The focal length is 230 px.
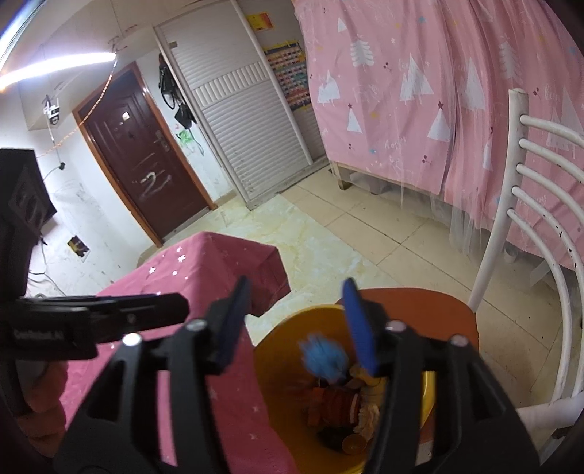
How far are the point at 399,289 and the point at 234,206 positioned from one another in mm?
2106

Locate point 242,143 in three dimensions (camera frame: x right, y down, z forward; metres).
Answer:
(-0.457, -0.748, 1.799)

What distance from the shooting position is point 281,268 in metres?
0.499

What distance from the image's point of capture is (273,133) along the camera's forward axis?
188.1 cm

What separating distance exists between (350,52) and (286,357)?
4.371 ft

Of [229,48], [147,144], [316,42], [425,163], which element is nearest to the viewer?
[425,163]

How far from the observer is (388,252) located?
3.643 feet

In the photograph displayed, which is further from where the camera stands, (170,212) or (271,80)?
(170,212)

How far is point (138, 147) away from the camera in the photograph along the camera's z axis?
74.39 inches

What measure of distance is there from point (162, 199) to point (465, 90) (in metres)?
2.769

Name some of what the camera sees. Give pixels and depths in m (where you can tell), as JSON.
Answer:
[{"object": "bin", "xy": [277, 346], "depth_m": 0.290}, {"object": "white shutter cupboard", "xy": [248, 120], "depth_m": 1.733}, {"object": "brown door", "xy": [145, 175], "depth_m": 2.046}, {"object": "blue yarn ball", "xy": [323, 358]}]

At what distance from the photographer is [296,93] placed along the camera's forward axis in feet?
6.041

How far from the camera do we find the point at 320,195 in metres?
1.818

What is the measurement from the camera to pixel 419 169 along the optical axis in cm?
93.8

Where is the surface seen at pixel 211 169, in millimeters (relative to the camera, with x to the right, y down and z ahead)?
(-953, -680, 2338)

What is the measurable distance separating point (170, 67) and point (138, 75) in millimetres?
767

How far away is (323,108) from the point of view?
1.333m
